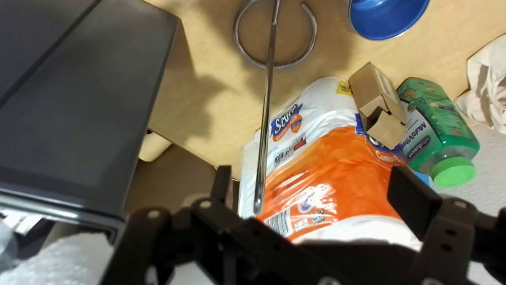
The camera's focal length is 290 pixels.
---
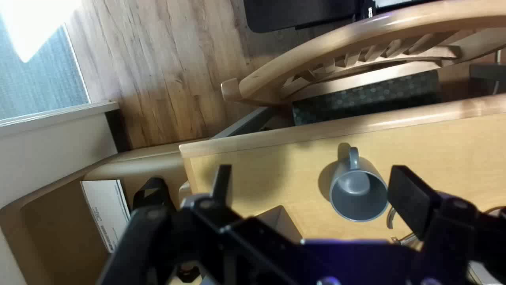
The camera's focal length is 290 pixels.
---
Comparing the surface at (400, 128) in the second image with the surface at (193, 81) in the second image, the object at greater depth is the surface at (193, 81) in the second image.
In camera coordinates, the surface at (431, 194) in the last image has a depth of 0.127 m.
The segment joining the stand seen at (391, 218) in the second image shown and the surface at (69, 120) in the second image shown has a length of 1.297 m.
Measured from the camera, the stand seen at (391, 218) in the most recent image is 0.548 m away.
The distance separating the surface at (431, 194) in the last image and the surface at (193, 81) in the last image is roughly 1.376 m.
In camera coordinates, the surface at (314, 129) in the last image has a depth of 0.538 m.
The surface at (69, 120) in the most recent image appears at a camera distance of 1.256 m.
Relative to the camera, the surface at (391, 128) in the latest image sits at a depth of 0.504 m.
